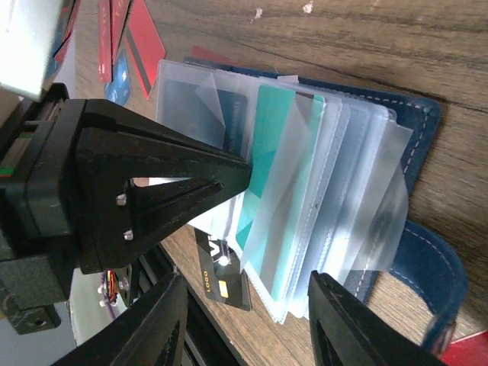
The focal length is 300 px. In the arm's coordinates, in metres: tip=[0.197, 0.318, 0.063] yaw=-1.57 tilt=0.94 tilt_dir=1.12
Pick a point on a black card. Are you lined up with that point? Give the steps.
Black card: pixel (226, 286)
Where the gripper would land if it went straight down: (309, 268)
Offset right in the image ≈ -0.085 m
Offset up in the image ≈ -0.043 m
Image right, in the arm's axes = (cos(yaw), sin(yaw)) = (cos(-1.57), sin(-1.57)) = (0.001, -1.000)
Image up, in the arm's axes = (-sin(yaw), cos(yaw)) = (1.000, 0.001)
Move = offset right × image right + offset up × image up = -0.085 × (0.001, -1.000) + (-0.043) × (1.000, 0.001) = (-0.043, 0.085) m
New position = tip + move = (0.197, 0.318) + (-0.043, 0.085) = (0.154, 0.403) m
Distance to move = √((-0.043)² + 0.085²) = 0.095 m
Lined up (within 0.02 m)? 0.095 ≥ 0.02, so no
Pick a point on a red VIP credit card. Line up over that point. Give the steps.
Red VIP credit card: pixel (120, 14)
Where the gripper would land if it went straight down: (309, 268)
Offset right in the image ≈ -0.253 m
Offset up in the image ≈ 0.189 m
Image right, in the arm's axes = (cos(yaw), sin(yaw)) = (cos(-1.57), sin(-1.57)) = (0.001, -1.000)
Image up, in the arm's axes = (-sin(yaw), cos(yaw)) = (1.000, 0.001)
Move = offset right × image right + offset up × image up = -0.253 × (0.001, -1.000) + 0.189 × (1.000, 0.001) = (0.189, 0.253) m
New position = tip + move = (0.197, 0.318) + (0.189, 0.253) = (0.386, 0.571) m
Distance to move = √(0.189² + 0.253²) = 0.316 m
Lined up already (within 0.02 m)? 0.316 ≥ 0.02, so no
